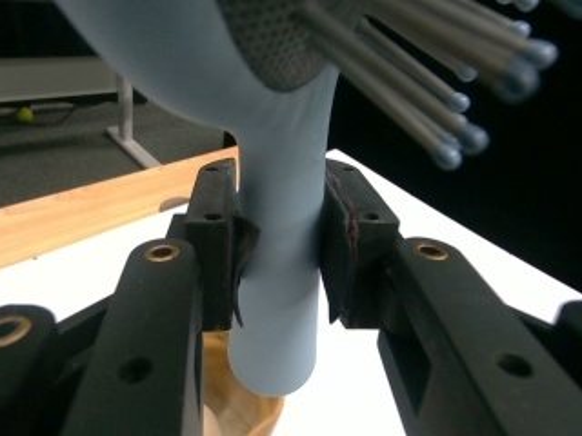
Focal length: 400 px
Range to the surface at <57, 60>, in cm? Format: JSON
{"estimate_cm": 136.8}

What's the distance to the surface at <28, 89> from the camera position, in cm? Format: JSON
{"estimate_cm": 134.2}

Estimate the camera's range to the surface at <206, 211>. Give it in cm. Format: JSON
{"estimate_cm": 8.5}

